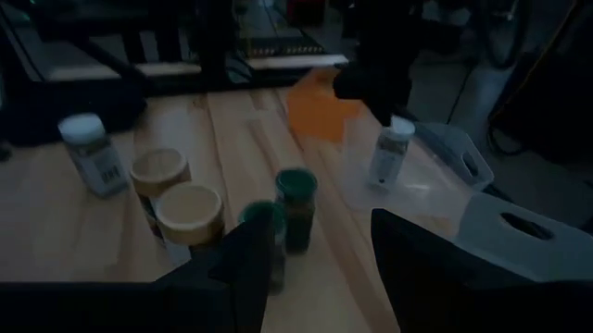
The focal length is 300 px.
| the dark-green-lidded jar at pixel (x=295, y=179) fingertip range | 21.2 cm |
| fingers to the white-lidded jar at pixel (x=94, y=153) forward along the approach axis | 26.1 cm |
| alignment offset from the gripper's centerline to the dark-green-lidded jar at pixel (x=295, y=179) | Left: 1.5 cm; down: 6.8 cm |
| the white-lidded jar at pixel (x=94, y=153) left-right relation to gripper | Left |
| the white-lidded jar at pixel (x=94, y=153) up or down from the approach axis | Down |
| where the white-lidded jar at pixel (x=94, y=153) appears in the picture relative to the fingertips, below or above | Above |
